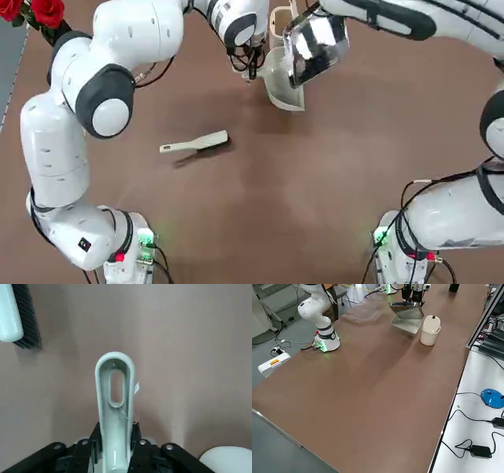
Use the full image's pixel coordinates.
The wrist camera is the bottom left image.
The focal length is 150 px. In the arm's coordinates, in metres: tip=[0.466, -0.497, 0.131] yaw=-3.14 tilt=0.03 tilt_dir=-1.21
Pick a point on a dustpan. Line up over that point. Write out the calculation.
Dustpan: pixel (115, 433)
Going straight down, the gripper lands at: (118, 430)
Gap right in the picture ≈ -0.002 m
Gap up in the picture ≈ 0.002 m
Picture right, in the arm's axes = (cos(yaw), sin(yaw)) = (cos(-3.14), sin(-3.14)) = (-1.000, -0.002)
Picture up, in the arm's axes = (-sin(yaw), cos(yaw)) = (0.002, -1.000)
Move = gap right × picture right + gap up × picture up = -0.002 × (-1.000, -0.002) + 0.002 × (0.002, -1.000) = (0.002, -0.002) m
New position = tip + move = (0.466, -0.497) + (0.002, -0.002) = (0.468, -0.499) m
Length of the move = √(0.002² + (-0.002)²) = 0.003 m
Already lined up (within 0.02 m)? 0.003 < 0.02, so yes
